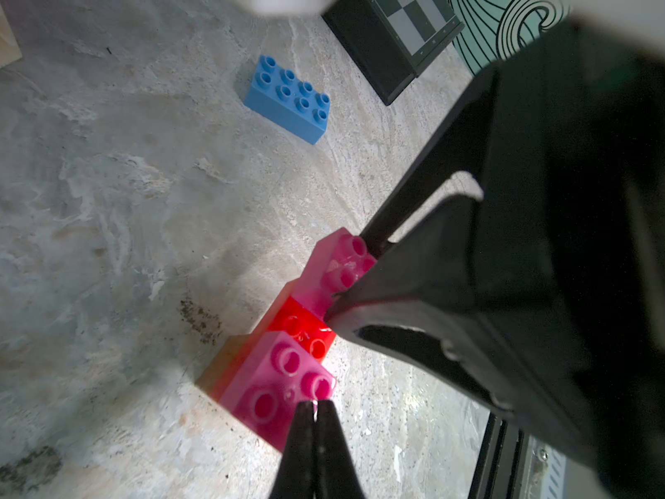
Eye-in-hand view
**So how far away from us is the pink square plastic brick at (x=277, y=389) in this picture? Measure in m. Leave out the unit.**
0.099

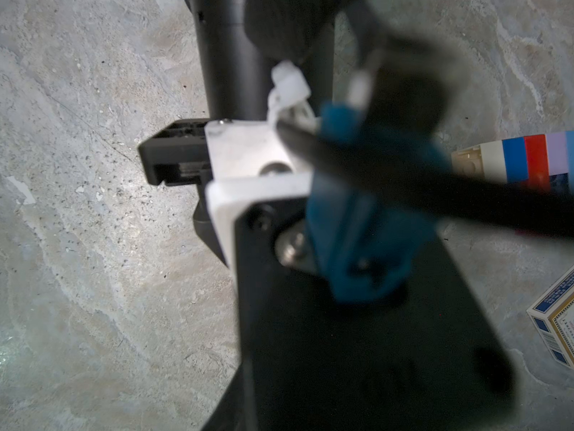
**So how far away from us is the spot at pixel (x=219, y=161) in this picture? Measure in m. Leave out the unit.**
0.078

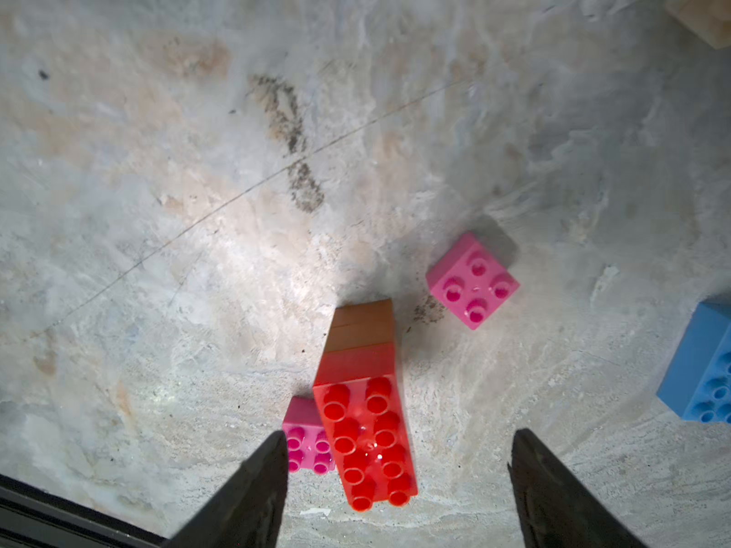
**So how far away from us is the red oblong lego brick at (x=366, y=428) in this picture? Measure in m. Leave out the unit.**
0.123

